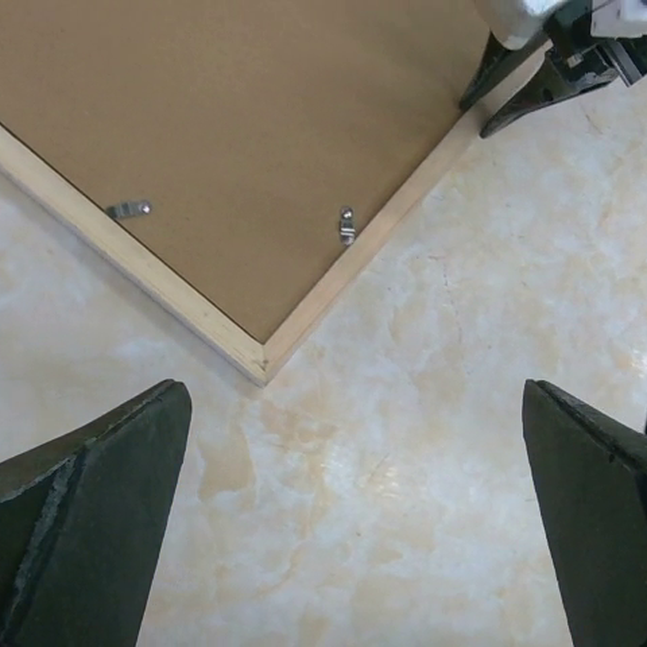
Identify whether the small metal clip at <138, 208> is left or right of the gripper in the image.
Left
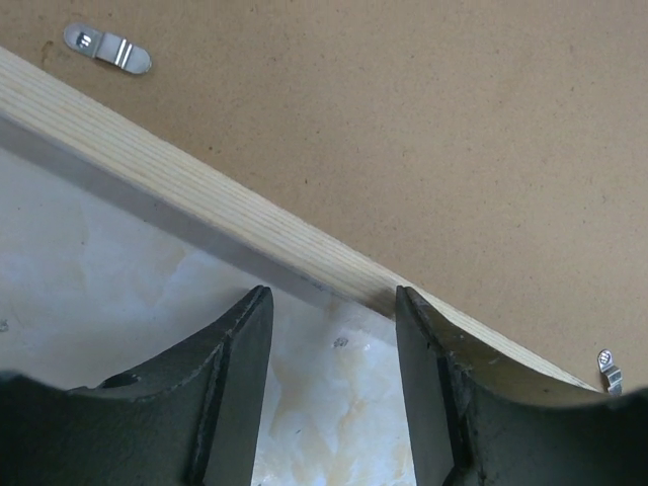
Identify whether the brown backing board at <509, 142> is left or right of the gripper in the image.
Right
